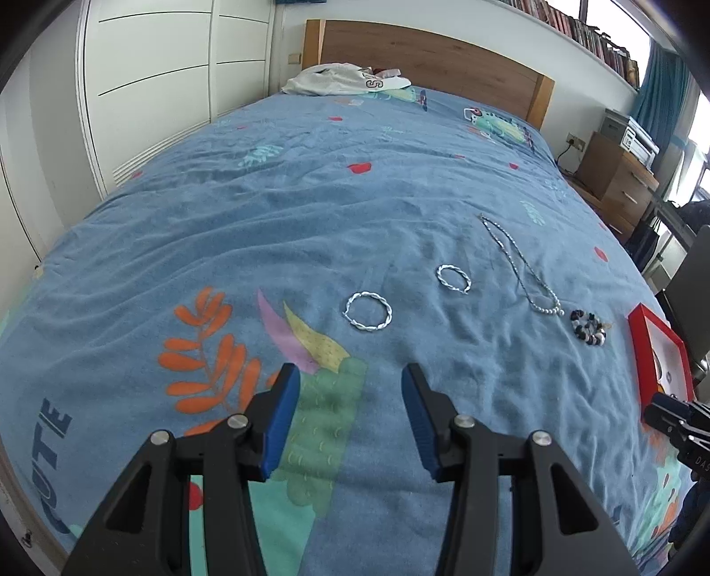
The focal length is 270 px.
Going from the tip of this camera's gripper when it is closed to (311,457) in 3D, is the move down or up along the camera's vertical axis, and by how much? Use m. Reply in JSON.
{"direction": "down", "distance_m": 0.071}

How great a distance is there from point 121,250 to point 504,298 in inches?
18.40

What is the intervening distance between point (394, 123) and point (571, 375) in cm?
78.9

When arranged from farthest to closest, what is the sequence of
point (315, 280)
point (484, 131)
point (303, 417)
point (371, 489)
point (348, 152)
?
point (484, 131) > point (348, 152) > point (315, 280) > point (303, 417) > point (371, 489)

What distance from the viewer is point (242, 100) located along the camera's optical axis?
1.210 m

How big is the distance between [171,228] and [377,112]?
32.20 inches

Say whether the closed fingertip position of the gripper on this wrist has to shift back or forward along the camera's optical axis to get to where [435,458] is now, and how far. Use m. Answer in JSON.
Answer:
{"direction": "back", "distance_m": 0.064}

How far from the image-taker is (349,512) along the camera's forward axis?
135 millimetres

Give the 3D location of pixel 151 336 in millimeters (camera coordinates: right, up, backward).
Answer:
(-173, -33, -189)

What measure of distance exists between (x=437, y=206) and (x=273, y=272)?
246 mm

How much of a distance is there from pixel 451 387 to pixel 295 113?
83.6 centimetres

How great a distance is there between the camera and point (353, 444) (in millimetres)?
167

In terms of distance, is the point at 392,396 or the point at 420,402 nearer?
the point at 420,402

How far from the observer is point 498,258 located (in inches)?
11.77

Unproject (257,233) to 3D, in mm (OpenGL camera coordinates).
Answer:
(-100, 69, -271)

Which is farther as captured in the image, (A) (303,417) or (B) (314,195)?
(B) (314,195)

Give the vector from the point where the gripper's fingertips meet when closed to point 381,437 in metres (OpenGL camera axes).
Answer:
(0.021, -0.062, -0.041)

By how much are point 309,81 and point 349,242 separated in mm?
1248

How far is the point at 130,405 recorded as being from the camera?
0.496ft

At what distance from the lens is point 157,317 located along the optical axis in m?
0.200

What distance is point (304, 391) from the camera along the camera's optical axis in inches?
7.30

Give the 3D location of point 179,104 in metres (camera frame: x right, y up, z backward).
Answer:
(-0.728, 0.822, -0.755)

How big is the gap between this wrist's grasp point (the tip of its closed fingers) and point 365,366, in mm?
75

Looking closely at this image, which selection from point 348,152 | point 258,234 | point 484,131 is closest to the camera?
point 258,234

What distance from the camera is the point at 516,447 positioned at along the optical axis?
65mm

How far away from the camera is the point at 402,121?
2.443ft
